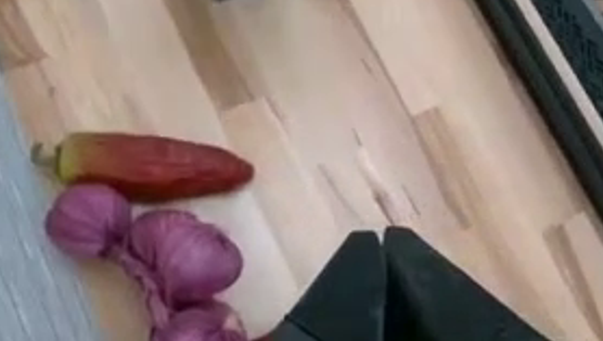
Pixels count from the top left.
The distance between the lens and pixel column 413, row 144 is 515 millimeters.
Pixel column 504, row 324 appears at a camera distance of 74 millimeters.
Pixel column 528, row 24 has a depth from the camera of 544 millimeters.
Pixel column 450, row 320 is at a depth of 74 millimeters.
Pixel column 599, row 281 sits 507 millimeters from the camera.
